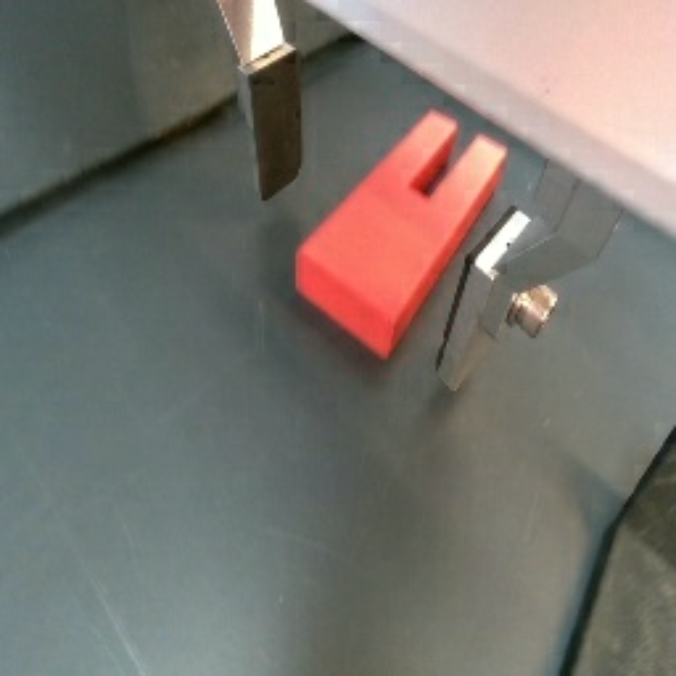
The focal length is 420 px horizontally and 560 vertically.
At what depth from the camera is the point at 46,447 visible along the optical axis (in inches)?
4.67

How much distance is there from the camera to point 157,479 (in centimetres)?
11.6

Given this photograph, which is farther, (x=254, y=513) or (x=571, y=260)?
(x=254, y=513)

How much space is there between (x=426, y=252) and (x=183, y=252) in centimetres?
9.3

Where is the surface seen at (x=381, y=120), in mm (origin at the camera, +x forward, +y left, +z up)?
(220, -27, 88)

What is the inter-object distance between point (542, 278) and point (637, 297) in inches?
4.09

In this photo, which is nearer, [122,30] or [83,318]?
[83,318]

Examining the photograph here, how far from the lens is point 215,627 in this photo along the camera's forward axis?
0.325 ft

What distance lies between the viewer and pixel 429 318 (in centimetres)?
15.3

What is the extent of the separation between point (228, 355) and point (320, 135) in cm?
11.1

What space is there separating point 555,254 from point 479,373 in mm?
56

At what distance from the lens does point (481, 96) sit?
2.78 inches

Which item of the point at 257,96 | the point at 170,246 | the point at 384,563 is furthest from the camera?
the point at 170,246

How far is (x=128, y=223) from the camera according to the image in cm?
16.8

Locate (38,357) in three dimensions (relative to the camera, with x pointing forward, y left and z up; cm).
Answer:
(13.3, 9.5, -0.4)

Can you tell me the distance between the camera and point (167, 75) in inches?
7.42

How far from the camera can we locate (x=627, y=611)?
0.329 feet

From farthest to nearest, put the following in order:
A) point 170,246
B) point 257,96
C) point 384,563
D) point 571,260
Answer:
1. point 170,246
2. point 257,96
3. point 384,563
4. point 571,260

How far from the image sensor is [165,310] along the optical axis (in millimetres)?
146

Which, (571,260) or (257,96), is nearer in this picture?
(571,260)

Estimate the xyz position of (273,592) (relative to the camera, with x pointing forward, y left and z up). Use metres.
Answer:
(0.104, 0.014, -0.048)

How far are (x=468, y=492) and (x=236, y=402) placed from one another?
0.07 meters
